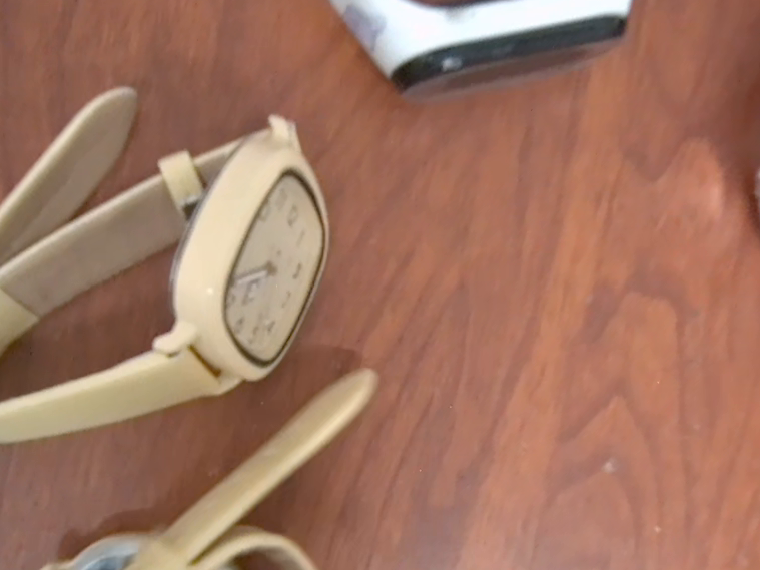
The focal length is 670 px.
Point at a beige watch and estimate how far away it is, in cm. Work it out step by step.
Pixel: (233, 206)
Opposite edges: (5, 200), (227, 390)
Apparent size = √((227 − 5)² + (390 − 200)²) = 292 px
Real size ≈ 4.6 cm
Depth = focal length × real size / apparent size = 670 × 4.6 / 292 = 10.6 cm
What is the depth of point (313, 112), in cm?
12.8
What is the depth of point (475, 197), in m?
0.136
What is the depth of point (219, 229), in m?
0.096
